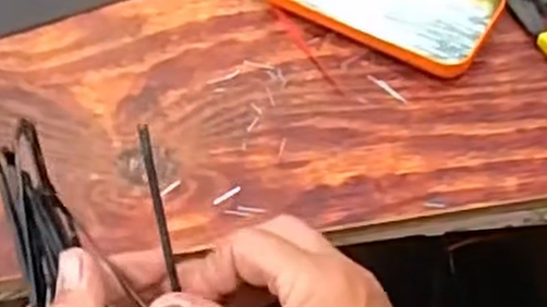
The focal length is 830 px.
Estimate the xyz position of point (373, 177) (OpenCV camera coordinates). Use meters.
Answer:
(0.056, 0.014, 0.468)

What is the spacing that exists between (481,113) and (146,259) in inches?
8.81

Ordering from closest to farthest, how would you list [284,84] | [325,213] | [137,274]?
[137,274] → [325,213] → [284,84]

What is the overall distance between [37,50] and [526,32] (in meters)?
0.304

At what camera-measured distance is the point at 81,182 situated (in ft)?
1.553

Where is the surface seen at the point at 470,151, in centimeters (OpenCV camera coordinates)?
(11.4, -0.1, 47.7)

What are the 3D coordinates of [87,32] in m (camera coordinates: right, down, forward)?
(-0.115, -0.075, 0.540)

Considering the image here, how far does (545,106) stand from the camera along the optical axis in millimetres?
495

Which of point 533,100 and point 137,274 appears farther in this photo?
point 533,100

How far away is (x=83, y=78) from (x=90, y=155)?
0.185 feet

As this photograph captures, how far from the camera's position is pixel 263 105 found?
0.498m

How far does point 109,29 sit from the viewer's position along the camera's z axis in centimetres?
53.9

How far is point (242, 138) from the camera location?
0.485m

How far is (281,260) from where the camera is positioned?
0.336m

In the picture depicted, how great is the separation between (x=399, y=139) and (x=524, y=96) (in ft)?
0.281

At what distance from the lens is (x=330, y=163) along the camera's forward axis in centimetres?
47.3

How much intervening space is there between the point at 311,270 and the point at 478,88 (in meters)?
0.226

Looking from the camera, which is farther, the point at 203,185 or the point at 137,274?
the point at 203,185

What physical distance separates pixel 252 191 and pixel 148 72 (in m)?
0.107

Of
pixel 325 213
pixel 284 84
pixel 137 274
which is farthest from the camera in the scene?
pixel 284 84

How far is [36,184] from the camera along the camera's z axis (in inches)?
14.80

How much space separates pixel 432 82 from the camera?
50.4cm
